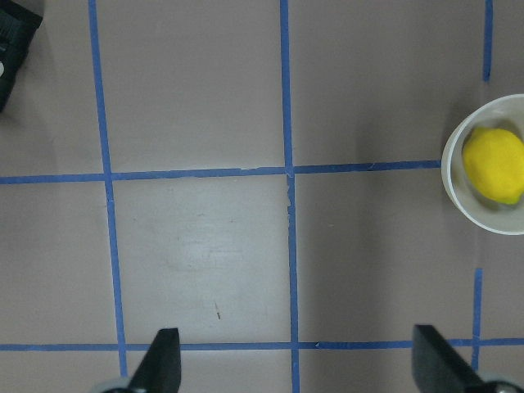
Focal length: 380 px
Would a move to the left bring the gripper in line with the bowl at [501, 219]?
No.
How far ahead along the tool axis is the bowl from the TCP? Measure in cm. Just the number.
29.1
